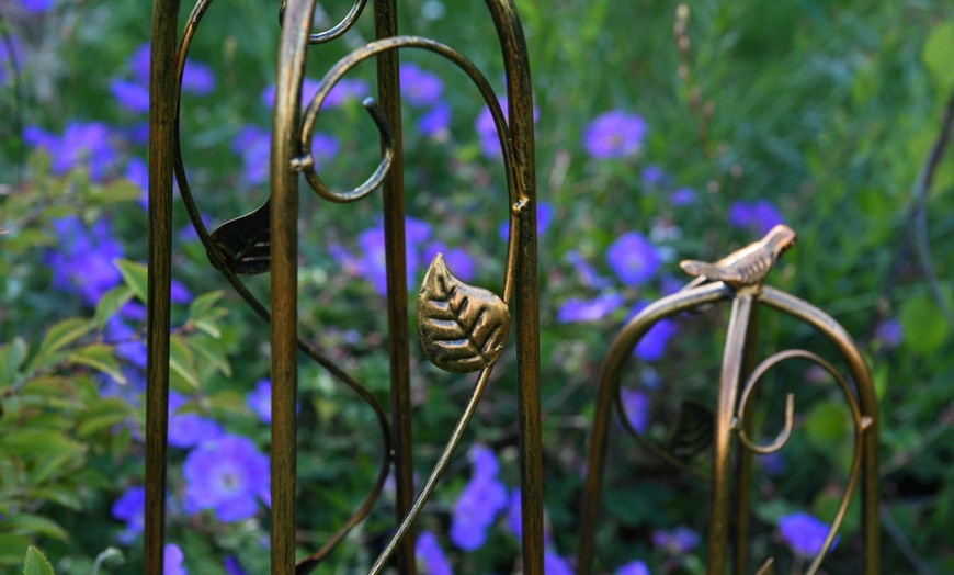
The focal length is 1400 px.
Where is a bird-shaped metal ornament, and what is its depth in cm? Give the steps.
Position in the image: (745, 260)
Edge pixels: (689, 285), (796, 237)
Size in pixels = sqrt((796 - 689)^2 + (285 - 237)^2) = 117 px
Actual size ≈ 6.9 cm
Distance from the camera = focal length * actual size / size in pixels = 1400 * 6.9 / 117 = 82.6 cm
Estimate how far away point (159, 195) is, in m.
0.730
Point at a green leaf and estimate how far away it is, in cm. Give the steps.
Position in the image: (59, 339)
Edge pixels: (27, 370), (86, 318)
Size in pixels = sqrt((86 - 27)^2 + (370 - 318)^2) = 79 px
Actual size ≈ 5.1 cm
Distance from the camera = focal length * actual size / size in pixels = 1400 * 5.1 / 79 = 90.4 cm
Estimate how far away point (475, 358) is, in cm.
72.0
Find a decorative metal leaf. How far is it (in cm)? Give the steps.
Position in the image: (460, 322)
Edge pixels: (429, 268), (485, 367)
Size in pixels = sqrt((485 - 429)^2 + (367 - 268)^2) = 114 px
Actual size ≈ 5.8 cm
Distance from the camera = focal length * actual size / size in pixels = 1400 * 5.8 / 114 = 71.2 cm
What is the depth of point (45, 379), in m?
0.904
